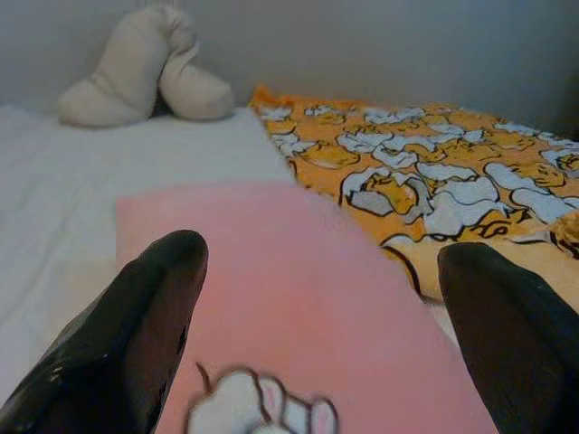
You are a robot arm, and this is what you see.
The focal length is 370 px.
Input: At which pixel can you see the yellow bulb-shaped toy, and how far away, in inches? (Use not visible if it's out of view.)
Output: not visible
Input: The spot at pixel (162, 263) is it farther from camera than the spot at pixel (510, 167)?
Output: no
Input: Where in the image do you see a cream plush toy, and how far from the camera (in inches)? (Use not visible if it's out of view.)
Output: (144, 72), 37.6 in
